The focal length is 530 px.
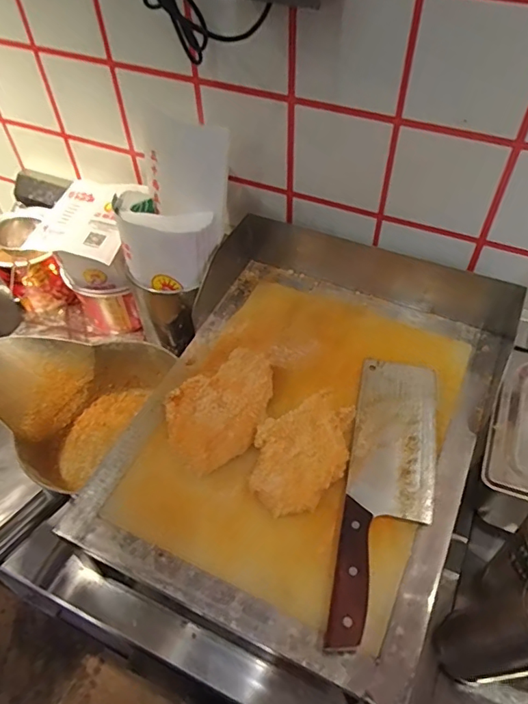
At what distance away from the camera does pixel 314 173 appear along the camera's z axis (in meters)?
0.616

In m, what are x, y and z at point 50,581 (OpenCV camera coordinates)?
(-0.252, 0.271, 0.619)

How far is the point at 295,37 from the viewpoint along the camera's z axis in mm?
521

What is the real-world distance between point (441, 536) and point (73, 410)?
47.8 centimetres

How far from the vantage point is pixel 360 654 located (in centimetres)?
42.2

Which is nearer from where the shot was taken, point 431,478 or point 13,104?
point 431,478

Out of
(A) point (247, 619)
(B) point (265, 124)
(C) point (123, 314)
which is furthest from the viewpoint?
(C) point (123, 314)

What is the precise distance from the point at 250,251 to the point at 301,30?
27.1 cm

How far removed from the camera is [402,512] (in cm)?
48.7

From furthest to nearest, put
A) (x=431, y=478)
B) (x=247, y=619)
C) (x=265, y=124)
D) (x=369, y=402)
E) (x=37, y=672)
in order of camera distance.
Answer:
(x=37, y=672) → (x=265, y=124) → (x=369, y=402) → (x=431, y=478) → (x=247, y=619)

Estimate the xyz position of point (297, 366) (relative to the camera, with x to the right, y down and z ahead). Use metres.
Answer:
(0.038, 0.017, 0.595)

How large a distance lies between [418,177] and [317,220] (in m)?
0.137

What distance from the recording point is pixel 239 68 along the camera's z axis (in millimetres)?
580

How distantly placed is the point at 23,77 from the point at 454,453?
0.774m

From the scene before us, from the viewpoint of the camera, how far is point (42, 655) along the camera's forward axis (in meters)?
1.231

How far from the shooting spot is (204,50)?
21.78 inches

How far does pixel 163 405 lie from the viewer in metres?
0.560

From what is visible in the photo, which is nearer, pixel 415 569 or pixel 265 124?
pixel 415 569

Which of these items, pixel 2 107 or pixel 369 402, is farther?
pixel 2 107

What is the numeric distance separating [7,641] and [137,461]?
1014 mm

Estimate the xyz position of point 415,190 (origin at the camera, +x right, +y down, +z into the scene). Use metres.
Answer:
(0.170, -0.181, 0.588)

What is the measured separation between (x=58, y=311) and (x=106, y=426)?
24.4cm

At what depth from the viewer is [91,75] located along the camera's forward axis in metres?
0.769
